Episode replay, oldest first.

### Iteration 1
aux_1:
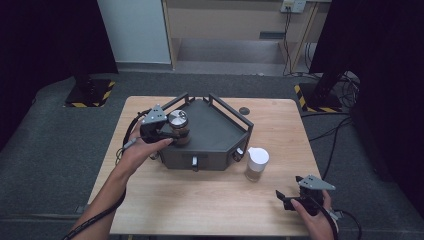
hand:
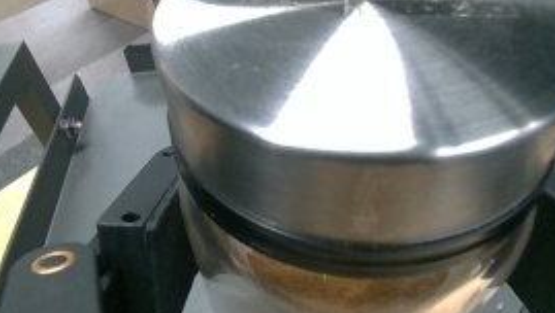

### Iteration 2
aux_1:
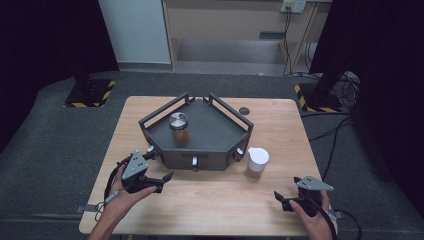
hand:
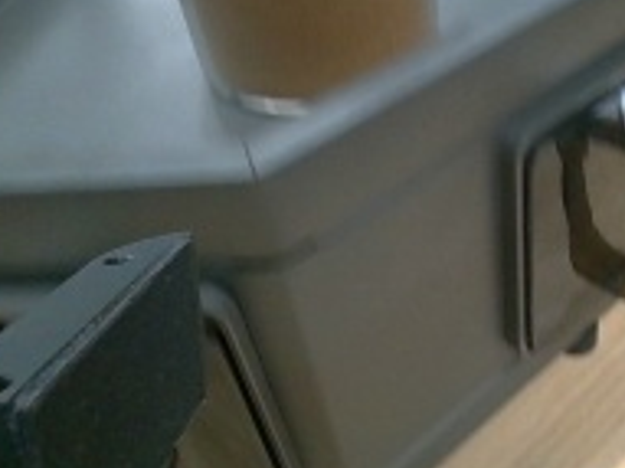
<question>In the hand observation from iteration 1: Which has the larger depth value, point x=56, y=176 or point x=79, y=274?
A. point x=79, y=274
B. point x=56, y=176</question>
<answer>B</answer>
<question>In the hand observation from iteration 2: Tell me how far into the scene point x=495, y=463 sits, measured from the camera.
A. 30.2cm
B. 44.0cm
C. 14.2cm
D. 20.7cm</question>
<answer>D</answer>
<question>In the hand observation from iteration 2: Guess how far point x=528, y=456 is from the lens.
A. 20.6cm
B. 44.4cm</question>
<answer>A</answer>
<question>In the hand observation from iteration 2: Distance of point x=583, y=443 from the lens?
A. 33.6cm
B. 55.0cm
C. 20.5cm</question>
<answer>C</answer>
